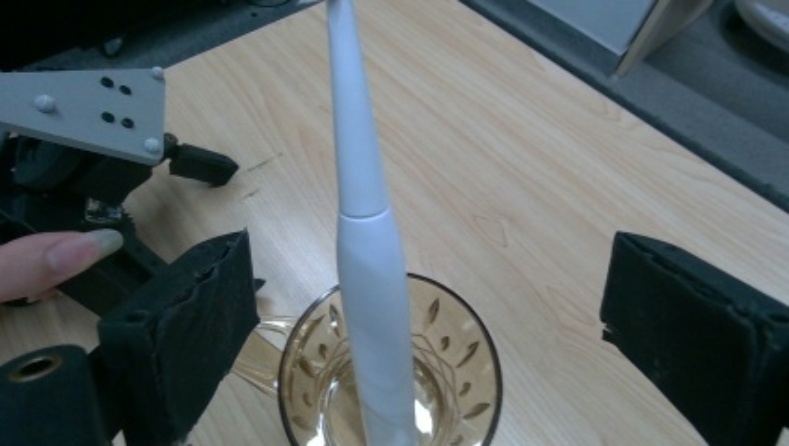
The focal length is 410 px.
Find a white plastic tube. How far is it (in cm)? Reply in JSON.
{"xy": [371, 264], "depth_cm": 12.6}
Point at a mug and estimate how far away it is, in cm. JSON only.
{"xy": [451, 335], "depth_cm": 17.9}
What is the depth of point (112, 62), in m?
1.208
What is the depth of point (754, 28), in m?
1.350
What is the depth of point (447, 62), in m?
0.377
